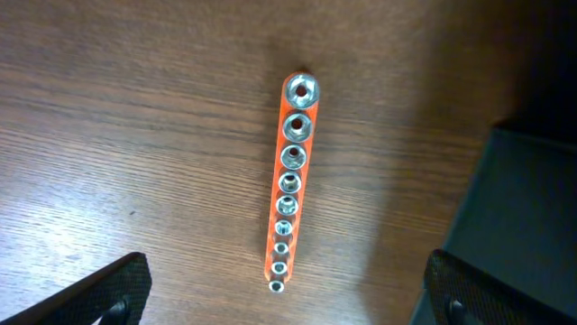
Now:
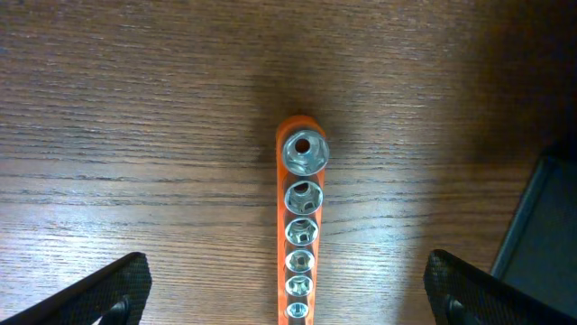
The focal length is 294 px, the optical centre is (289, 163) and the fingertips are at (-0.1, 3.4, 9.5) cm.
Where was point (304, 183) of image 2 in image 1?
[299, 118]
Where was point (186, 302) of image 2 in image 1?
[192, 223]
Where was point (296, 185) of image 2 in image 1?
[293, 118]
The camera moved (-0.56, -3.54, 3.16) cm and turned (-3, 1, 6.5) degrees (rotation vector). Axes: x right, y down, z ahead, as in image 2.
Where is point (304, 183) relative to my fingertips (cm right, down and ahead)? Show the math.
Same point in image 1: (299, 118)
Lens distortion: small
With the camera's turn undone = (299, 118) rotated by (3, -1, -6.5) degrees = (288, 102)
Shift in y = 102 - 183 = -81 px
Pixels from centre = 102 - 163 = -61 px
Depth = (focal length * move down - pixels from centre * move ahead) / shift = (294 * (-3.54) - (-61) * 3.16) / (-81) = (-1040.76 - (-192.76)) / (-81) = -848 / (-81) = 10.5 cm
Right of the camera = (x - centre x) * depth / focal length = (304 - 289) * 10.5 / 294 = 0.5 cm
Down from the camera = (y - centre y) * depth / focal length = (183 - 163) * 10.5 / 294 = 0.7 cm
From the fingertips = (right, down, depth) - fingertips = (0.5, 0.7, 10.5) - (-0.1, 3.4, 9.5) = (0.6, -2.7, 1.0) cm
Between the fingers? no
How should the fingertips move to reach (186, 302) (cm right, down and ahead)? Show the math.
Same point in image 1: (192, 223)
Lens distortion: small
With the camera's turn undone = (192, 223) rotated by (3, -1, -6.5) degrees = (194, 218)
Shift in y = 218 - 302 = -84 px
Pixels from centre = 218 - 163 = 55 px
Depth = (focal length * move down - pixels from centre * move ahead) / shift = (294 * (-3.54) - 55 * 3.16) / (-84) = (-1040.76 - 173.8) / (-84) = -1214.56 / (-84) = 14.5 cm
Right of the camera = (x - centre x) * depth / focal length = (186 - 289) * 14.5 / 294 = -5.1 cm
Down from the camera = (y - centre y) * depth / focal length = (302 - 163) * 14.5 / 294 = 6.9 cm
From the fingertips = (right, down, depth) - fingertips = (-5.1, 6.9, 14.5) - (-0.1, 3.4, 9.5) = (-5.0, 3.5, 5.0) cm
Between the fingers? no
